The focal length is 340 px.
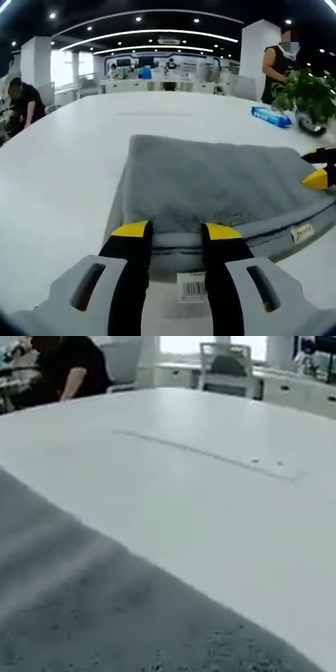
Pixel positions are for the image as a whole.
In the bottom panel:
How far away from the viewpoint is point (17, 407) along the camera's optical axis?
2044mm

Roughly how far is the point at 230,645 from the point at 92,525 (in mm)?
164

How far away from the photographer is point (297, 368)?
17.500 feet

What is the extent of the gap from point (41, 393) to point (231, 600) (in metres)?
2.192

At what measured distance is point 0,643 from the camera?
0.416ft

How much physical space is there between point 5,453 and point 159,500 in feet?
0.945

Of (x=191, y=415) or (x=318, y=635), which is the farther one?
(x=191, y=415)

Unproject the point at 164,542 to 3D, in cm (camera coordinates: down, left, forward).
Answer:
(2.7, 0.3, 24.2)

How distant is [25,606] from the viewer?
14.7 centimetres

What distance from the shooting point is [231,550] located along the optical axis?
23.6 cm

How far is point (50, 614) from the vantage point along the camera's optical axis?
0.144 meters

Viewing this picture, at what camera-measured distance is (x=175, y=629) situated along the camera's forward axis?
0.134 metres

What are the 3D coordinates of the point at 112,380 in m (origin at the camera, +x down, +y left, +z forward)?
(-0.865, 0.364, 2.233)

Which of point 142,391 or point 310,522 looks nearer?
point 310,522

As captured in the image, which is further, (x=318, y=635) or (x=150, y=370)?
(x=150, y=370)

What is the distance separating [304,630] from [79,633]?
4.60 inches

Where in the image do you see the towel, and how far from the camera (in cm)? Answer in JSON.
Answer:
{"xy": [82, 643], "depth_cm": 13.0}

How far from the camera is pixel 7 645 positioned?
12.6 cm
